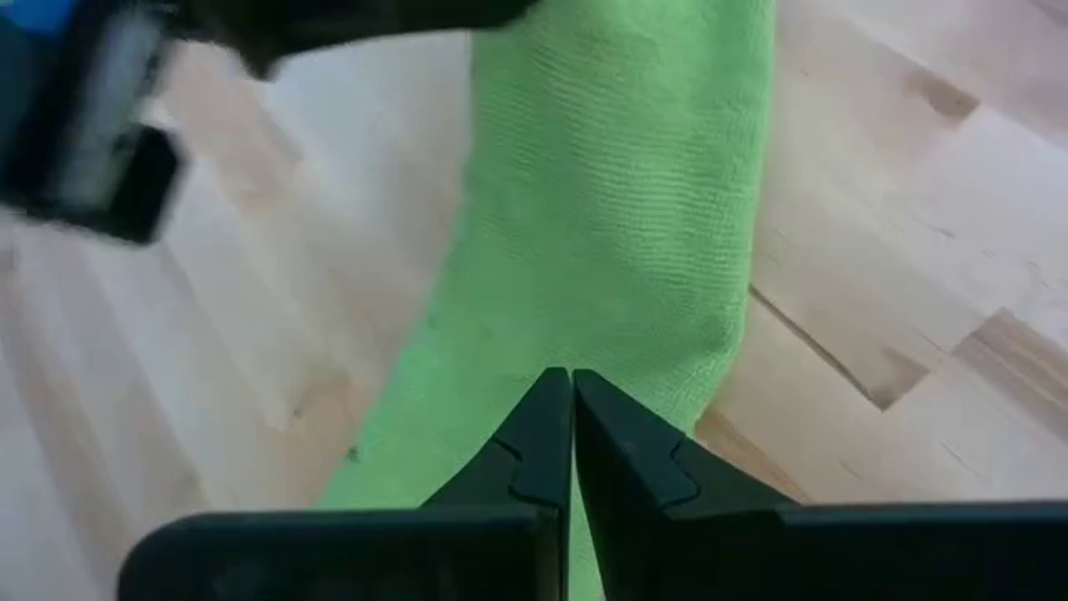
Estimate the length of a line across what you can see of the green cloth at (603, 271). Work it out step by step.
Physical size ≈ 10.7 cm
Edges: (458, 224), (743, 318)
Size in pixels = √((743 - 458)² + (318 - 224)²) = 300 px
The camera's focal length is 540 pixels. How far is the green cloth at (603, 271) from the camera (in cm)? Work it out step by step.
Depth = focal length × physical size / size in pixels = 540 × 10.7 / 300 = 19.3 cm
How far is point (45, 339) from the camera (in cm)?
30.0
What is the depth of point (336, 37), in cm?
14.8
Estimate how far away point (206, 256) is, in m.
0.267
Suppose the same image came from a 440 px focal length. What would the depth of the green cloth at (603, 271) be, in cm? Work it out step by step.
Depth = focal length × physical size / size in pixels = 440 × 10.7 / 300 = 15.7 cm
